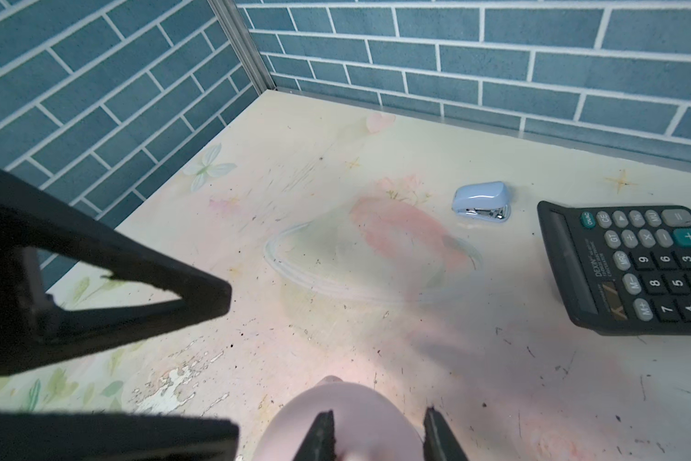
Question: fingertips to the small blue stapler, forward component along the tool axis only? A rough figure will do.
Answer: Approximately 26 cm

Question: Quick one: is the small blue stapler leftward of the tool tip?
Answer: No

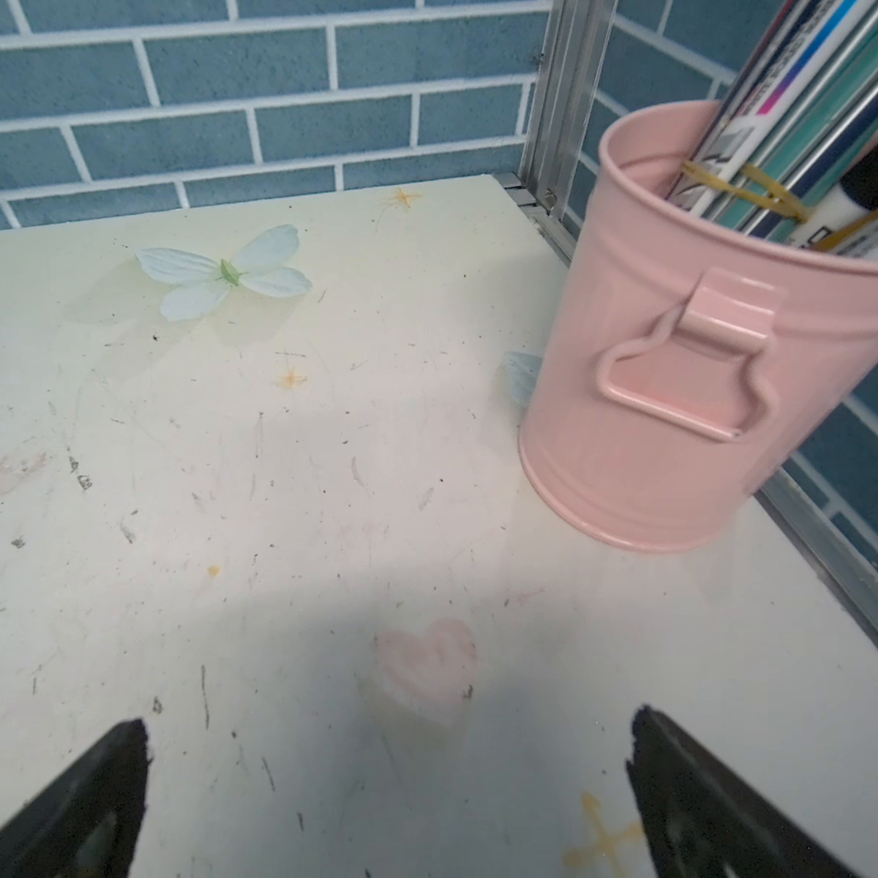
Question: fingertips to the snagged handle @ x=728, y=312, forward component along the tool axis only? A rough figure will do.
Answer: Approximately 7 cm

Question: Quick one: is the snagged handle leftward of the tool tip?
Answer: No

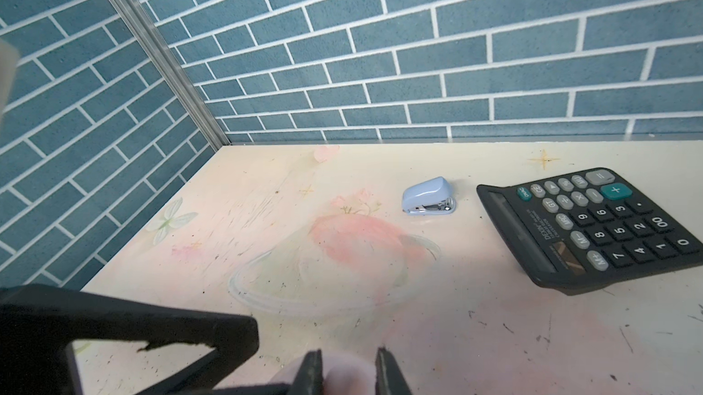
Question: fingertips to the small blue stapler, forward component along the tool axis only? A rough figure will do.
Answer: Approximately 26 cm

Question: Quick one: is the small blue stapler leftward of the tool tip?
Answer: No

